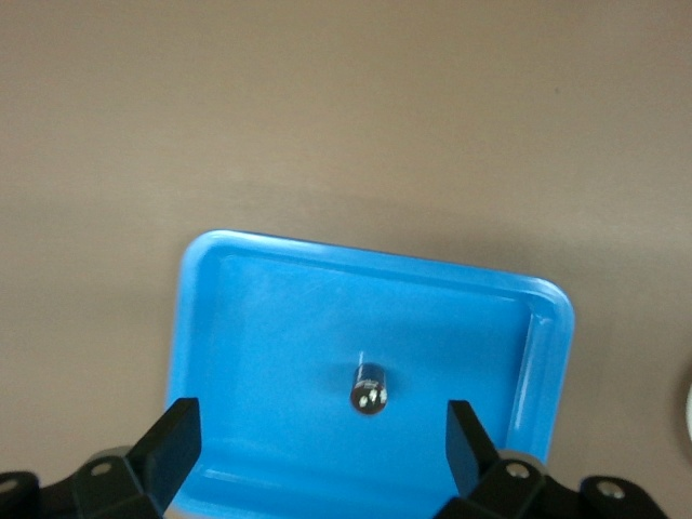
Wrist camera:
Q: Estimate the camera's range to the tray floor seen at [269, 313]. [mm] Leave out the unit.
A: 383
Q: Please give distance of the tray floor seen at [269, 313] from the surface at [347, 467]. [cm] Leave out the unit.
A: 16.4
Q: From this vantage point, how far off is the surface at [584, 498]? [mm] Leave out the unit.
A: 96
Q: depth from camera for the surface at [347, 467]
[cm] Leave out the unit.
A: 39.3
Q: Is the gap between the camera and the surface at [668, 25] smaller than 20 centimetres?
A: no
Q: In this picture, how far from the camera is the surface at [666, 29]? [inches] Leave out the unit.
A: 13.5
